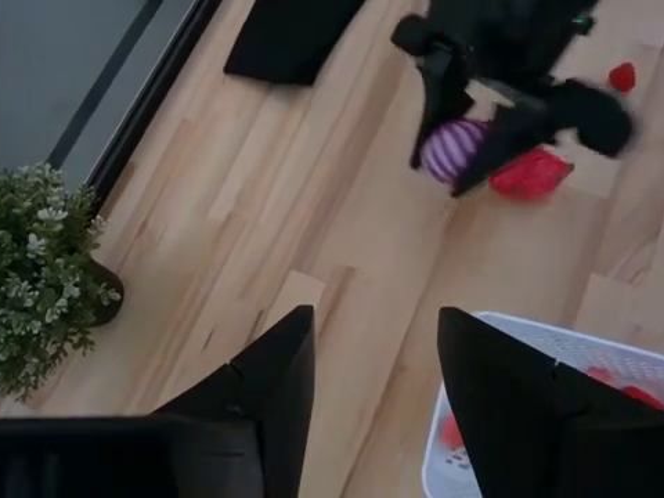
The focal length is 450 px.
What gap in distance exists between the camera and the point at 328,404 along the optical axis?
42.4 cm

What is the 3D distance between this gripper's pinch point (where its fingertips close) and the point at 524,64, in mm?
257

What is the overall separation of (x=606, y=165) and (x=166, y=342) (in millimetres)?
488

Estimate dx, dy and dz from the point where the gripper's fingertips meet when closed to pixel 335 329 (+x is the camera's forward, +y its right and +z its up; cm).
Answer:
(33.5, -0.8, -6.0)

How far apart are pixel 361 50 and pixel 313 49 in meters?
0.059

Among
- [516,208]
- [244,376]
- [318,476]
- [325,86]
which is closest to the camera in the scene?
[244,376]

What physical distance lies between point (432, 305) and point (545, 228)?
13.6cm

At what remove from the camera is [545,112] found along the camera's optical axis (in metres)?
0.273

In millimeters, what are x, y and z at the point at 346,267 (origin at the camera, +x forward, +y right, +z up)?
(462, 15, -19)

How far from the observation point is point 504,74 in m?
0.301

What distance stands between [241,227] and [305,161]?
0.103m

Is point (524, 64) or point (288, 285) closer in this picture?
point (524, 64)

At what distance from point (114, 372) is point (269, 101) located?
0.351 meters

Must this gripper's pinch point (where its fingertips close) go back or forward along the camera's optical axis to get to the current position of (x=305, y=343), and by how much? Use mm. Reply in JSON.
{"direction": "back", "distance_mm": 23}

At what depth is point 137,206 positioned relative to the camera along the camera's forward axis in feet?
1.730

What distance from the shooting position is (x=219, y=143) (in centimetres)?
53.4

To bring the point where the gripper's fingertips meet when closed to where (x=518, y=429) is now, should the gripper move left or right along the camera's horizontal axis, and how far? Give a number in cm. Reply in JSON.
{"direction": "right", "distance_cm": 1.8}

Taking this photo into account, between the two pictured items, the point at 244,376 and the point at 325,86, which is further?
the point at 325,86

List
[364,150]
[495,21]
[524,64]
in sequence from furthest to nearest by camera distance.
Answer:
[364,150], [524,64], [495,21]

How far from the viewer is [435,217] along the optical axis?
462 mm

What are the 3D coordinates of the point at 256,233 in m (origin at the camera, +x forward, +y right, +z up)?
(0.491, -0.082, 0.017)

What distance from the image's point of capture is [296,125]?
52.4 centimetres

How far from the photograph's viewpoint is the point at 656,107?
0.458 m

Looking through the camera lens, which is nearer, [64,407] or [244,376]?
[244,376]

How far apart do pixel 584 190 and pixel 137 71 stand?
68.08 inches

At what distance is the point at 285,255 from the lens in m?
0.477

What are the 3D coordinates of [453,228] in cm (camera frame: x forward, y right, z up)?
(45.5, 12.3, 2.0)
